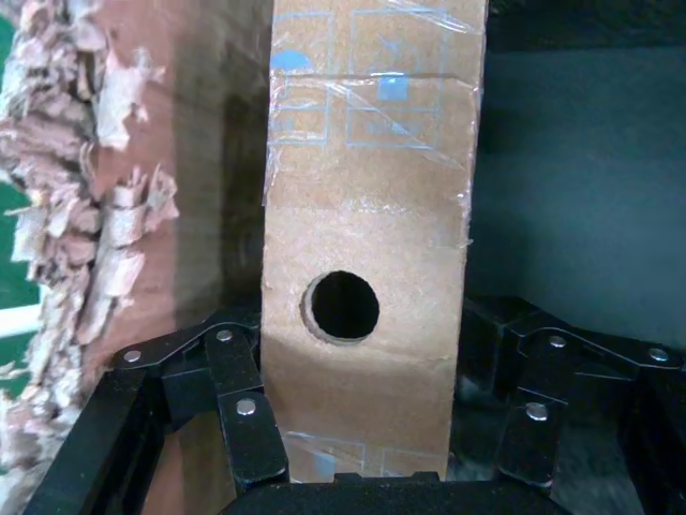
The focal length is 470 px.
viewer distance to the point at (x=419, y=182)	0.112 meters
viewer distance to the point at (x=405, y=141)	0.112 meters
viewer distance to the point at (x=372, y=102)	0.113 meters
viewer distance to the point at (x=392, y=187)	0.113 meters
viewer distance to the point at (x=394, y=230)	0.114 meters
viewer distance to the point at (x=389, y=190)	0.113 meters
